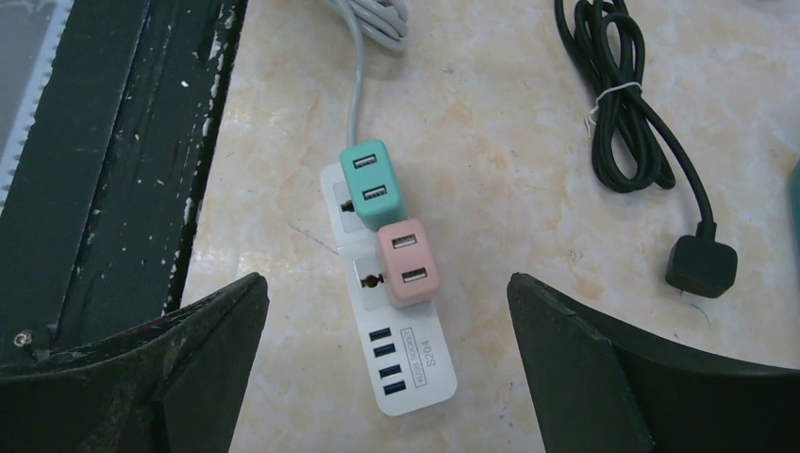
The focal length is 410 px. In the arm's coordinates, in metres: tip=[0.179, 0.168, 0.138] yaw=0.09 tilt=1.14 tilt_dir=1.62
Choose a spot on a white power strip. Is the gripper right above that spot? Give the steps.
White power strip: pixel (401, 334)
Going straight down, the gripper lands at: (375, 307)
Offset right in the picture ≈ 0.016 m
Offset up in the picture ≈ -0.015 m
Picture right, in the arm's axes = (cos(yaw), sin(yaw)) = (cos(0.09), sin(0.09)) = (0.996, 0.090)
Picture up, in the arm's axes = (-sin(yaw), cos(yaw)) = (-0.090, 0.996)
Move = offset right × picture right + offset up × picture up = 0.016 × (0.996, 0.090) + (-0.015) × (-0.090, 0.996) = (0.017, -0.013) m
Target = tip + move = (0.179, 0.168) + (0.017, -0.013) = (0.196, 0.155) m
Distance to move = √(0.017² + (-0.013)²) = 0.021 m
Lined up (within 0.02 m)? 0.021 ≥ 0.02, so no
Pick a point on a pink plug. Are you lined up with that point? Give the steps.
Pink plug: pixel (404, 245)
Going straight down, the gripper lands at: (375, 307)
Offset right in the picture ≈ 0.011 m
Offset up in the picture ≈ 0.027 m
Picture right, in the arm's axes = (cos(yaw), sin(yaw)) = (cos(0.09), sin(0.09)) = (0.996, 0.090)
Picture up, in the arm's axes = (-sin(yaw), cos(yaw)) = (-0.090, 0.996)
Move = offset right × picture right + offset up × picture up = 0.011 × (0.996, 0.090) + 0.027 × (-0.090, 0.996) = (0.009, 0.028) m
Target = tip + move = (0.179, 0.168) + (0.009, 0.028) = (0.188, 0.196) m
Distance to move = √(0.009² + 0.028²) = 0.029 m
Lined up (within 0.02 m)? 0.029 ≥ 0.02, so no
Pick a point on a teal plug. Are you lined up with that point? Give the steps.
Teal plug: pixel (375, 195)
Going straight down, the gripper lands at: (375, 307)
Offset right in the picture ≈ -0.003 m
Offset up in the picture ≈ 0.055 m
Picture right, in the arm's axes = (cos(yaw), sin(yaw)) = (cos(0.09), sin(0.09)) = (0.996, 0.090)
Picture up, in the arm's axes = (-sin(yaw), cos(yaw)) = (-0.090, 0.996)
Move = offset right × picture right + offset up × picture up = -0.003 × (0.996, 0.090) + 0.055 × (-0.090, 0.996) = (-0.008, 0.055) m
Target = tip + move = (0.179, 0.168) + (-0.008, 0.055) = (0.171, 0.223) m
Distance to move = √((-0.008)² + 0.055²) = 0.056 m
Lined up (within 0.02 m)? 0.056 ≥ 0.02, so no
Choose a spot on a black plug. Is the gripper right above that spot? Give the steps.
Black plug: pixel (704, 260)
Going straight down, the gripper lands at: (375, 307)
Offset right in the picture ≈ 0.213 m
Offset up in the picture ≈ 0.032 m
Picture right, in the arm's axes = (cos(yaw), sin(yaw)) = (cos(0.09), sin(0.09)) = (0.996, 0.090)
Picture up, in the arm's axes = (-sin(yaw), cos(yaw)) = (-0.090, 0.996)
Move = offset right × picture right + offset up × picture up = 0.213 × (0.996, 0.090) + 0.032 × (-0.090, 0.996) = (0.209, 0.051) m
Target = tip + move = (0.179, 0.168) + (0.209, 0.051) = (0.388, 0.219) m
Distance to move = √(0.209² + 0.051²) = 0.215 m
Lined up (within 0.02 m)? 0.215 ≥ 0.02, so no
